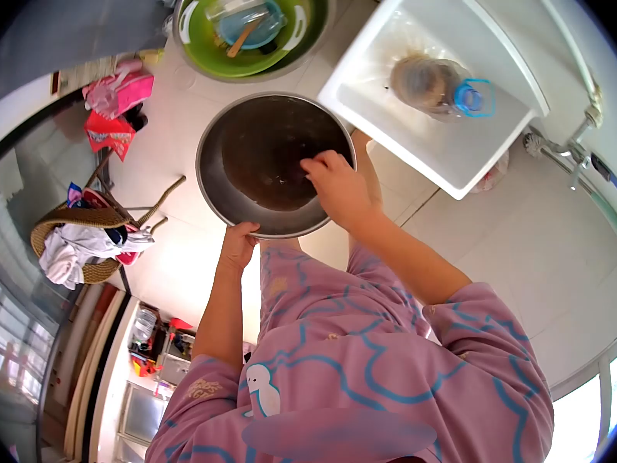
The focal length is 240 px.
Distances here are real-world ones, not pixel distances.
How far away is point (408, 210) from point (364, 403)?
1.18 metres

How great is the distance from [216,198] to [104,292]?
2896 mm

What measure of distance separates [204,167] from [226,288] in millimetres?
228

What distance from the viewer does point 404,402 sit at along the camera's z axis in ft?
0.47

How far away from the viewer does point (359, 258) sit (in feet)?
1.87

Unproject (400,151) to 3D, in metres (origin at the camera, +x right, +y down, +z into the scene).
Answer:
(0.214, -0.186, 0.499)

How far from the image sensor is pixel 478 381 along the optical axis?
0.452ft

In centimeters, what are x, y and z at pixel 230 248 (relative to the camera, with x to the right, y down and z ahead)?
(-14.9, 3.3, 43.8)

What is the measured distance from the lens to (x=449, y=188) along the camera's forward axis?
545 millimetres

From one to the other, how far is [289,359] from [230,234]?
0.29 meters

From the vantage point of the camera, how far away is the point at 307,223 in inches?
19.77

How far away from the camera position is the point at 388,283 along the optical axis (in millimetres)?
499

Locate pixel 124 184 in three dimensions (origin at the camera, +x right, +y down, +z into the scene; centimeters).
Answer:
(-101.6, -27.0, 99.6)

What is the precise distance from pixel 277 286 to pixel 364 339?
1.123 feet

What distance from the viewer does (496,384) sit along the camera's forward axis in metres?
0.12

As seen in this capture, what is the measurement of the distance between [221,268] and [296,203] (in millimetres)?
204

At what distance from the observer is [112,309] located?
5.829 ft

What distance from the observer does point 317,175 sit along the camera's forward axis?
1.169 feet
